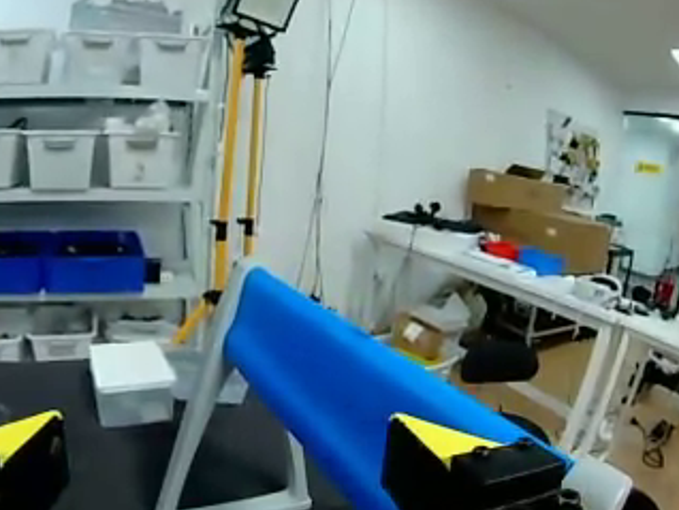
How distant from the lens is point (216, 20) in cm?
157.8

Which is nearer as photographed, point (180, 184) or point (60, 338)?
point (60, 338)

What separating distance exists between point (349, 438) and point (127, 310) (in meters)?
2.23

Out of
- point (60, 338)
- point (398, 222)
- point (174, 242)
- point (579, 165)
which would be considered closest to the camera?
point (60, 338)

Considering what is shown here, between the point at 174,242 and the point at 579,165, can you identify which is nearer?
the point at 174,242

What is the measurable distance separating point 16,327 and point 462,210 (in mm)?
3069

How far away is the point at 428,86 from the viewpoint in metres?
3.01

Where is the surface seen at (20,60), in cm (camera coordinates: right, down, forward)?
(-116.2, -76.9, 127.8)

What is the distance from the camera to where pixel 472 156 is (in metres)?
3.37

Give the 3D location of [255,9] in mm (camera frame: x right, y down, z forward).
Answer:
(-270, -923, 1494)

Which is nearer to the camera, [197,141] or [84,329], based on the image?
[84,329]

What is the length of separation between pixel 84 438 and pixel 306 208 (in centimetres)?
226.4

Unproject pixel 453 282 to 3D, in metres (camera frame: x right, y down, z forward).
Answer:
(0.874, 0.202, 3.344)

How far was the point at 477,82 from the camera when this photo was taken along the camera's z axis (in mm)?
3268

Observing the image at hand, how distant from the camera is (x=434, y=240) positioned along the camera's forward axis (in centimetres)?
225.6

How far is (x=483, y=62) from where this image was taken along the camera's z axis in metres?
3.28

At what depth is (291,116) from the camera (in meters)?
2.49

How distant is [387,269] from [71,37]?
7.527ft

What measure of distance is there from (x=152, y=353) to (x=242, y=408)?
0.493ft

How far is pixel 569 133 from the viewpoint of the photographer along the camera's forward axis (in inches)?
160.12

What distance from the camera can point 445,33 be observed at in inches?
119.03

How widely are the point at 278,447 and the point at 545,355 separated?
2.98 metres

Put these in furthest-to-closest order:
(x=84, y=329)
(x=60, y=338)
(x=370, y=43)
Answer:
1. (x=370, y=43)
2. (x=84, y=329)
3. (x=60, y=338)
